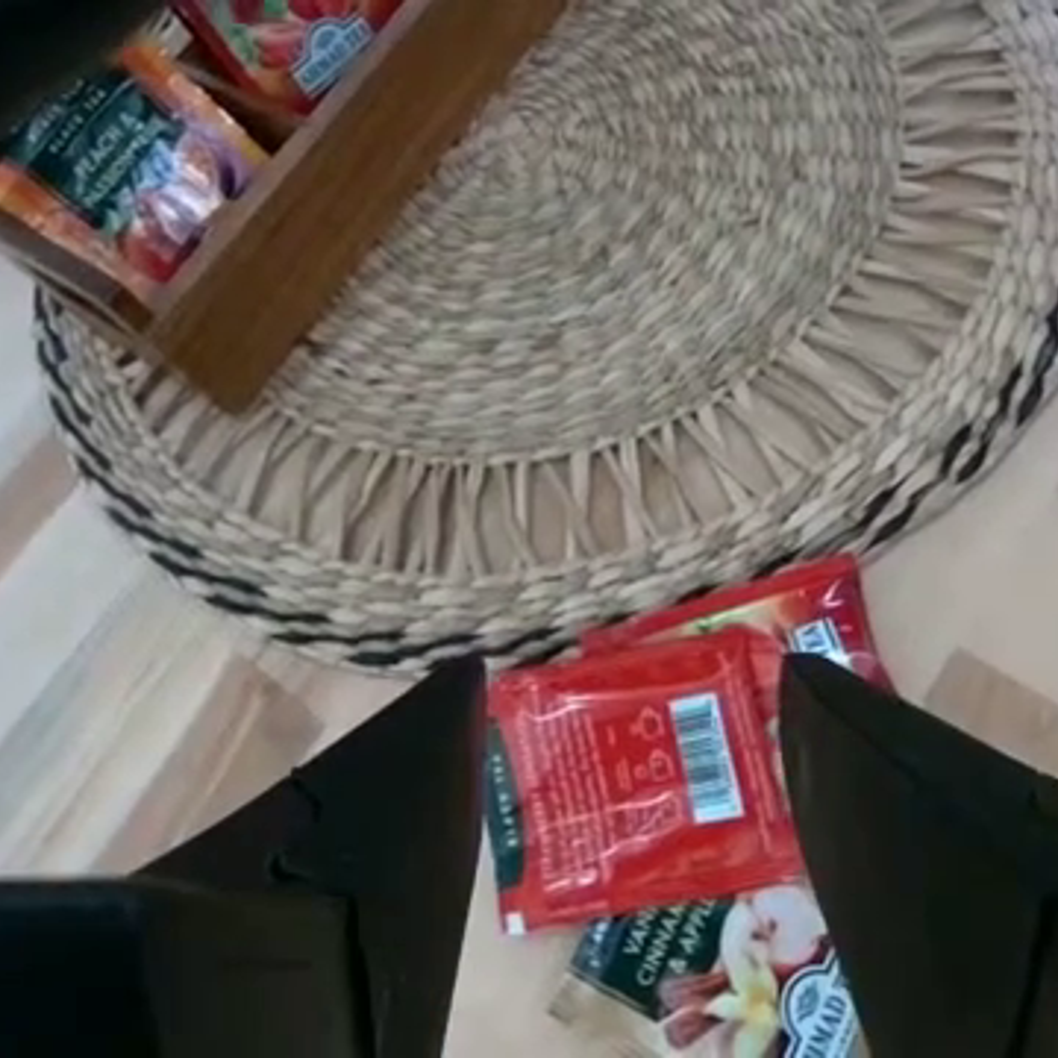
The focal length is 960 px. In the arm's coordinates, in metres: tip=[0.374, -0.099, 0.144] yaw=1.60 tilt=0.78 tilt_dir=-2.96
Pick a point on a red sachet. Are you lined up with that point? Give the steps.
Red sachet: at (621, 792)
Spot straight below the gripper: (678, 841)
Gap right in the image ≈ -0.014 m
Gap up in the image ≈ 0.012 m
Image right, in the arm's axes = (cos(yaw), sin(yaw)) = (cos(1.60), sin(1.60)) = (-0.029, 1.000)
Image up, in the arm's axes = (-sin(yaw), cos(yaw)) = (-1.000, -0.029)
Move = gap right × image right + gap up × image up = -0.014 × (-0.029, 1.000) + 0.012 × (-1.000, -0.029) = (-0.012, -0.014) m
New position = tip + move = (0.374, -0.099) + (-0.012, -0.014) = (0.362, -0.113) m
Distance to move = √((-0.012)² + (-0.014)²) = 0.018 m
Lined up (within 0.02 m)? 0.018 < 0.02, so yes
